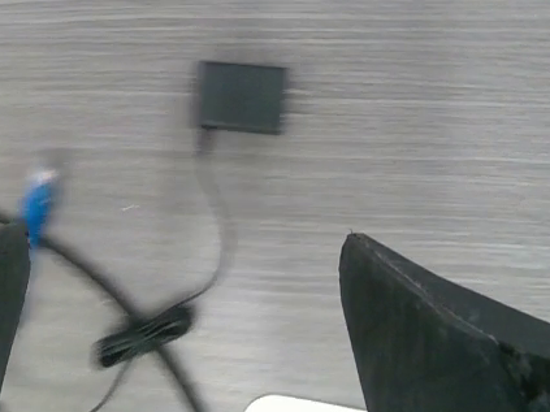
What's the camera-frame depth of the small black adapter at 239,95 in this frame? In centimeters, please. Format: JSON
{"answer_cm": 28.7}
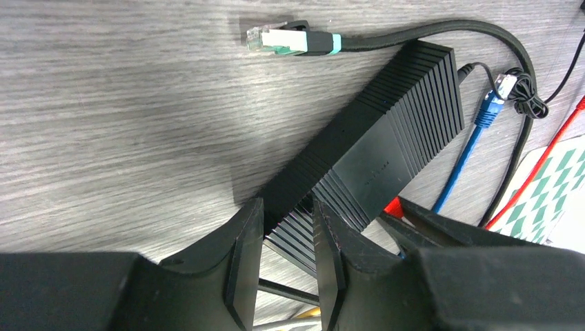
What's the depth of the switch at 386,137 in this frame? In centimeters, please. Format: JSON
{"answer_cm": 16.0}
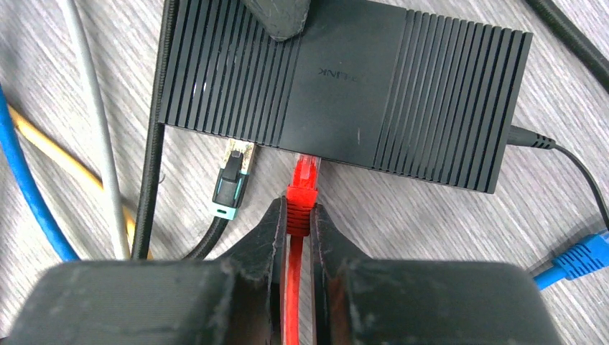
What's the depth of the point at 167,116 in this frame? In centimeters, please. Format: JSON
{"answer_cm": 12.8}
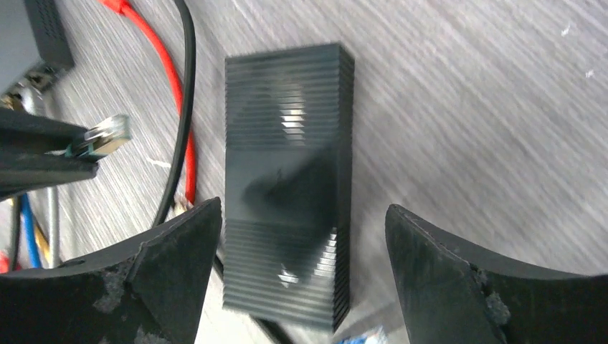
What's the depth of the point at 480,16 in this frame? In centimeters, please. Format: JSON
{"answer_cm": 14.6}
